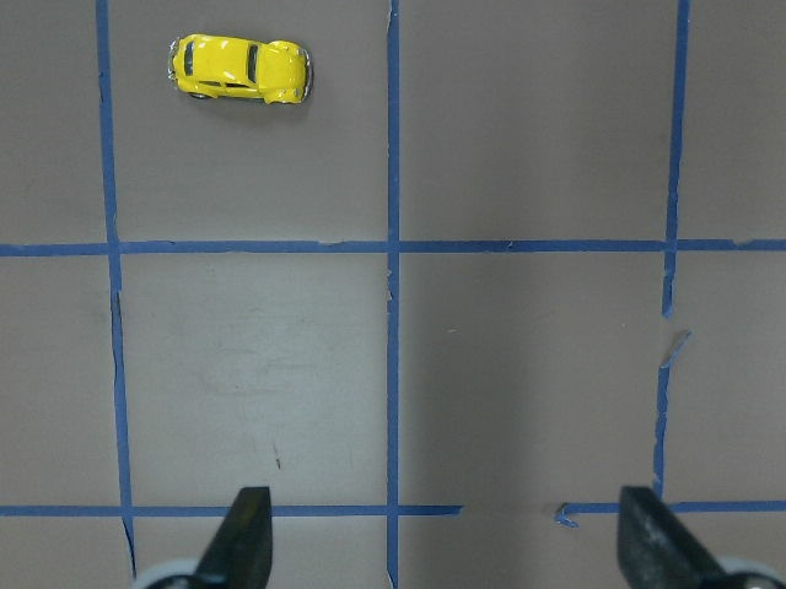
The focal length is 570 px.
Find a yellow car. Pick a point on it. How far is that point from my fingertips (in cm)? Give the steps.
Where the fingertips would meet: pixel (440, 500), depth ≈ 16.0 cm
Yellow car: pixel (211, 66), depth ≈ 44.7 cm
Forward = object depth - fingertip depth = 44.7 - 16.0 = 28.7 cm
Right of the fingertips ≈ -15.9 cm
Down from the fingertips ≈ -23.7 cm
Straight-line distance = √(forward² + right² + down²) = √(28.7² + (-15.9)² + (-23.7)²) = 40.5 cm
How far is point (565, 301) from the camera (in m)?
0.499
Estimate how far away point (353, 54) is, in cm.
47.6
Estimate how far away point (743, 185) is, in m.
0.490
